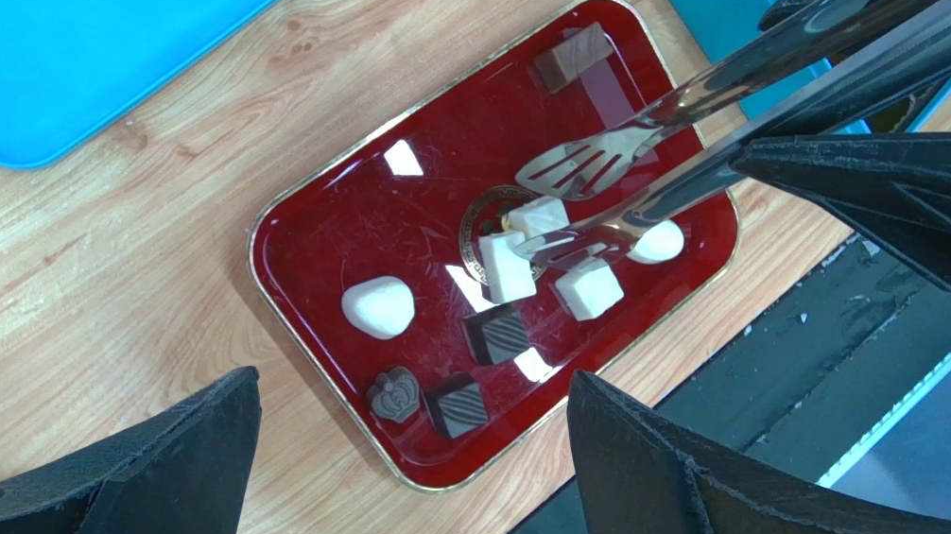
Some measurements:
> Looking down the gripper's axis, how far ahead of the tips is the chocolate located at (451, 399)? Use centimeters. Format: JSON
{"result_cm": 8}
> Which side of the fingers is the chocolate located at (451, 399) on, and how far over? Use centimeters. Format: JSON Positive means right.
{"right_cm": 2}
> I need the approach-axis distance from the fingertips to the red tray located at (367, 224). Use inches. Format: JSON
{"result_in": 6}
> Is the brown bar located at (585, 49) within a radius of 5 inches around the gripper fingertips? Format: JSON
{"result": false}
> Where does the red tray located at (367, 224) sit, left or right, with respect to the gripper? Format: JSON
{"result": "left"}
